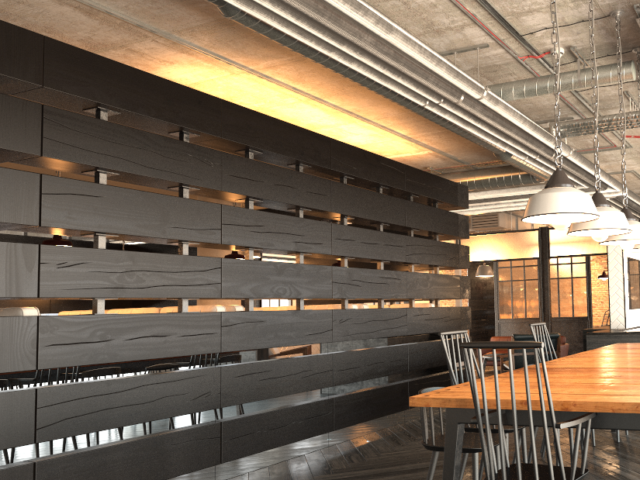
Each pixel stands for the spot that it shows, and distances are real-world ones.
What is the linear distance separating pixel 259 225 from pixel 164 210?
816mm

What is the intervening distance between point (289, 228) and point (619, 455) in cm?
320

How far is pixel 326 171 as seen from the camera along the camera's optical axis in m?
6.18

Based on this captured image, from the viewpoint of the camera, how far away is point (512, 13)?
4143 millimetres

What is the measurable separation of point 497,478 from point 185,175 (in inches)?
125

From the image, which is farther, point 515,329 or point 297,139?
point 515,329

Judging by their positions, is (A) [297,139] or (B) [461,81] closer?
(B) [461,81]

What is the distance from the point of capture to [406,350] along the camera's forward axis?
680cm

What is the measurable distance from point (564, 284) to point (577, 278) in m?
0.31

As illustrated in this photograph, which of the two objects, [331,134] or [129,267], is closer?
[129,267]

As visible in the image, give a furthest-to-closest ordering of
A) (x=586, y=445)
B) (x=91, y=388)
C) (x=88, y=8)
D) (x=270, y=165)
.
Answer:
(x=270, y=165), (x=88, y=8), (x=91, y=388), (x=586, y=445)

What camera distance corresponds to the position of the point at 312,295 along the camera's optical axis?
575cm

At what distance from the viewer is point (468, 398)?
8.51 ft

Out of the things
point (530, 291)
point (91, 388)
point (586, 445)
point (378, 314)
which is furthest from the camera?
point (530, 291)

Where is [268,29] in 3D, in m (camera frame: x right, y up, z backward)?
(-0.27, 1.21, -4.02)

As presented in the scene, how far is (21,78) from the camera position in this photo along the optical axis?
13.6 feet

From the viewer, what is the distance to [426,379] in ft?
23.2

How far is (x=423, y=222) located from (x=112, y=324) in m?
3.75

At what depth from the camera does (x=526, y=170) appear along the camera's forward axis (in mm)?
7157

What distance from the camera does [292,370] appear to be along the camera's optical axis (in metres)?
5.49

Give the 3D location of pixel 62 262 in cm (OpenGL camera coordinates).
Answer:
(-136, -13, -420)

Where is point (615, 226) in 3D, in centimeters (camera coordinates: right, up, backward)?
(150, 8, -311)

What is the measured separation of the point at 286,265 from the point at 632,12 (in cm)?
326
